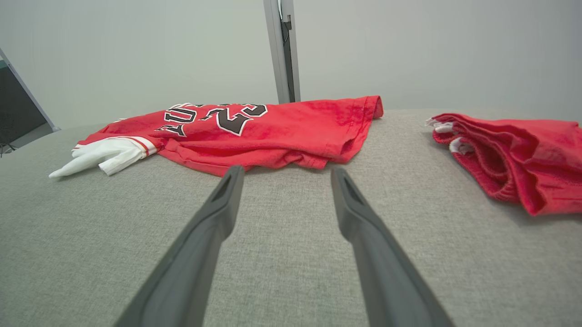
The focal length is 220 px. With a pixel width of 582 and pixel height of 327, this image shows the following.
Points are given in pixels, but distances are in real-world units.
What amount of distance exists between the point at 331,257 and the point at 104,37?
0.895m

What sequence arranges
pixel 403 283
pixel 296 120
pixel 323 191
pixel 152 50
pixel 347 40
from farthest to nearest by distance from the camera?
pixel 152 50
pixel 347 40
pixel 296 120
pixel 323 191
pixel 403 283

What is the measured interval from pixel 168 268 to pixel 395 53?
2.202 ft

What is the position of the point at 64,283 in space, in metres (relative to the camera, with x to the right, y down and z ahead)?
(-0.184, 0.101, 0.171)

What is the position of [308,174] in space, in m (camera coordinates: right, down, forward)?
(0.020, 0.015, 0.238)

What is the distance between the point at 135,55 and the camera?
0.675m

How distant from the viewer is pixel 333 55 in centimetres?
59.9

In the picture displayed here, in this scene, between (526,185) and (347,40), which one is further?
(347,40)

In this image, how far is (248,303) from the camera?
14.6cm

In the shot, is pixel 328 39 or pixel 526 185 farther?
pixel 328 39

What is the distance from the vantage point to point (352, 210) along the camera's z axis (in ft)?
0.268

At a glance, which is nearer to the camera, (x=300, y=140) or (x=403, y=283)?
(x=403, y=283)

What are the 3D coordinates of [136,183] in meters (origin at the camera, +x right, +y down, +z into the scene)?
(-0.182, 0.028, 0.261)

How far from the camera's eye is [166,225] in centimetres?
20.3

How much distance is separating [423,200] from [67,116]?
1.233 meters

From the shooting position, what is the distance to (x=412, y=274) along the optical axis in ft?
0.203

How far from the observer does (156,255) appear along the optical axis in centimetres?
17.9

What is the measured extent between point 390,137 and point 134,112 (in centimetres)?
87.4

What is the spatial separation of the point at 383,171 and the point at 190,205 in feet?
0.654

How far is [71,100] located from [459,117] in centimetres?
117.3

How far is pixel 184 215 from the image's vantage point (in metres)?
0.211

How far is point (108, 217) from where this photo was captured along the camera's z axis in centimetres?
22.0

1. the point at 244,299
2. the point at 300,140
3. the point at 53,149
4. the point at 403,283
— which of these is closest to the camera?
the point at 403,283
